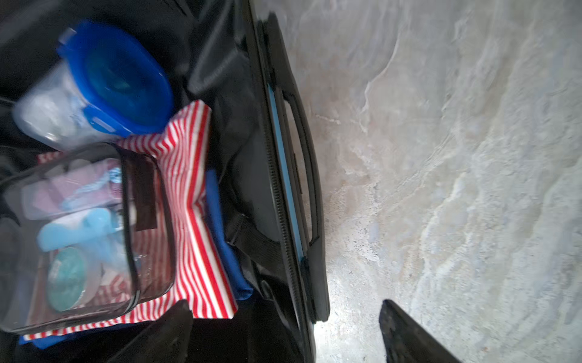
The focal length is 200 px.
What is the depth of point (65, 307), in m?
0.193
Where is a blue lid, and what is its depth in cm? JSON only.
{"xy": [122, 82], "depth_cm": 18.3}
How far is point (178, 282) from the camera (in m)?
0.193
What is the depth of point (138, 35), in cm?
19.7
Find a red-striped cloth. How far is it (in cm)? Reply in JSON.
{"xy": [178, 146], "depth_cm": 19.7}
